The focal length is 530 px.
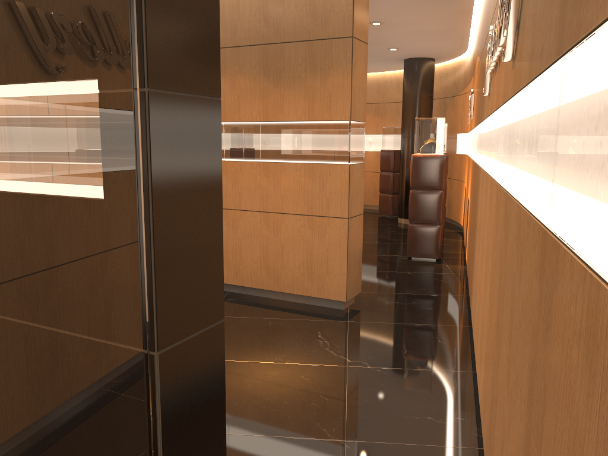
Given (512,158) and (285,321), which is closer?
(512,158)

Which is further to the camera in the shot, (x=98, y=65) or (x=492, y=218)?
(x=492, y=218)

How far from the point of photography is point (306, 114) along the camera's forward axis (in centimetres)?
509

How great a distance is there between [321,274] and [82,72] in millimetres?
4016

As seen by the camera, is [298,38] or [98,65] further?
[298,38]

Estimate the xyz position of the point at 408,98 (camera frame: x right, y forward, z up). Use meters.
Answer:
(2.09, 10.52, 2.59)

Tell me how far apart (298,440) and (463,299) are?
10.6 ft

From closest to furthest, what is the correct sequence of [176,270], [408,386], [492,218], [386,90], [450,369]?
1. [176,270]
2. [492,218]
3. [408,386]
4. [450,369]
5. [386,90]

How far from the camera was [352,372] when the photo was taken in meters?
3.83

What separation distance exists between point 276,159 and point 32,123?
13.4 feet

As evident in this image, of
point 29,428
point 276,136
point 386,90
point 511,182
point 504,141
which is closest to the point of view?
point 29,428

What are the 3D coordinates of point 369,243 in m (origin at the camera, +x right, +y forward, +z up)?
(1.09, 8.78, -0.25)

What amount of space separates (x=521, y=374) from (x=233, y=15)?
4.74 meters

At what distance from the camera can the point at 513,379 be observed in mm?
1706

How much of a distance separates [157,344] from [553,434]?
1248 mm

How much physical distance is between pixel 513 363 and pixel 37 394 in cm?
142

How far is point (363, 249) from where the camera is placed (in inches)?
326

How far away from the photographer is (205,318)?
2.03 metres

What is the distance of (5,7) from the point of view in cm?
116

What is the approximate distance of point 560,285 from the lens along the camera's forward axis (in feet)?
3.53

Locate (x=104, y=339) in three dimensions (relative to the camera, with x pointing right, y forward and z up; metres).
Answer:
(-0.59, 1.56, -0.33)

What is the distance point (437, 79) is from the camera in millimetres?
11311

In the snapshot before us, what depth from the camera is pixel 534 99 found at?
5.32 feet
